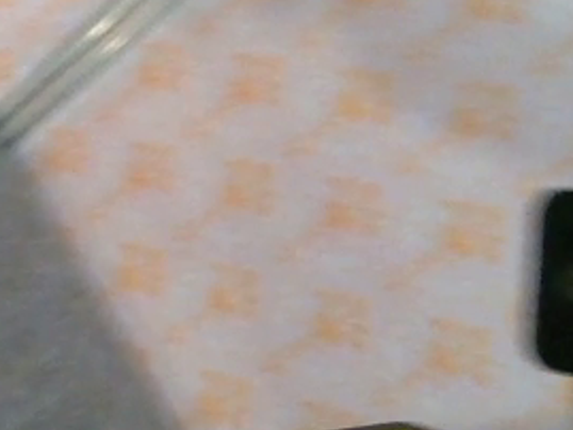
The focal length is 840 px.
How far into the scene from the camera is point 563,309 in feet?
0.652

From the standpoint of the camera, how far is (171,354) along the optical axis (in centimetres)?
74.4

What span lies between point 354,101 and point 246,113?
95mm

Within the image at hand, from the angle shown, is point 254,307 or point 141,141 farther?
point 141,141

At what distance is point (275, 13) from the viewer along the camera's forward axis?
75.8cm

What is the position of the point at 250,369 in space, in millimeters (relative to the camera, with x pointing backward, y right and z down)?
(-723, -32, 133)

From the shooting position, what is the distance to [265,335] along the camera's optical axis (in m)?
0.723

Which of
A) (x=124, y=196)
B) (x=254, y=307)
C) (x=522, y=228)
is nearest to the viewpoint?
(x=522, y=228)

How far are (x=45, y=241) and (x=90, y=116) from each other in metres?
0.155

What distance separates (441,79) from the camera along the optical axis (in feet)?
2.335

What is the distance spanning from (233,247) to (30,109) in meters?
0.240

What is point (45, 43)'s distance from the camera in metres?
0.764

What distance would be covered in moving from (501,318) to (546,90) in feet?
0.578

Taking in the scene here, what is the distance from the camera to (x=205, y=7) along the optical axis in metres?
0.778

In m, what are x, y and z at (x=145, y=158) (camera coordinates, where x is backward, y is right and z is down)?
(-0.777, -0.131, -0.053)

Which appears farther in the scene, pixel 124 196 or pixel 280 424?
pixel 124 196

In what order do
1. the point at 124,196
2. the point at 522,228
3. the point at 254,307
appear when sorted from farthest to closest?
1. the point at 124,196
2. the point at 254,307
3. the point at 522,228

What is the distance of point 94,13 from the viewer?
0.771 meters

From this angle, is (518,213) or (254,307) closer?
(518,213)

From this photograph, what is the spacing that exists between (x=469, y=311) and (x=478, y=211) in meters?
0.078

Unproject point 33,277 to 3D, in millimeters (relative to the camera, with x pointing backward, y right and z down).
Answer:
(-633, -197, 49)

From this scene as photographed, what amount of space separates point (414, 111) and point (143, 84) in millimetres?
248

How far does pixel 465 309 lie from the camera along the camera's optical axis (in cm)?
68.2
